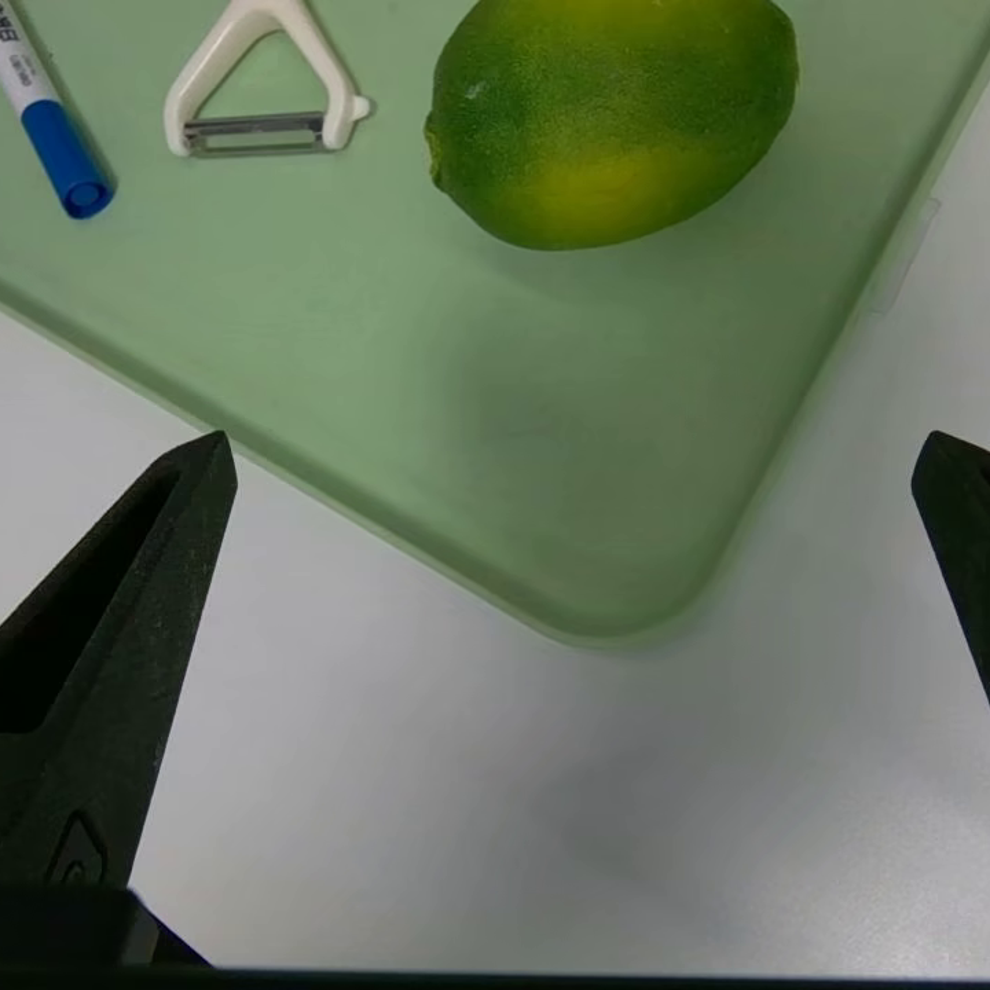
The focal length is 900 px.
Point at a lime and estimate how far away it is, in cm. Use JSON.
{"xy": [611, 116], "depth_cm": 18.5}
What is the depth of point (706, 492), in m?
0.230
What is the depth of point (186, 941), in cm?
27.2
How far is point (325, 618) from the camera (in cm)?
26.4
